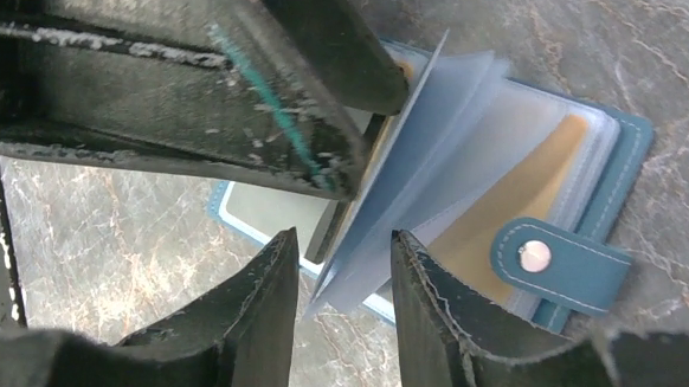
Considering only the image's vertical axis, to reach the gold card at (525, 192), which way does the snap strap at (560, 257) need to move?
Up
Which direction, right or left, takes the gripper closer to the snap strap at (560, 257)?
Right
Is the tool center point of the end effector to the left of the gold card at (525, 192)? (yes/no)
Yes
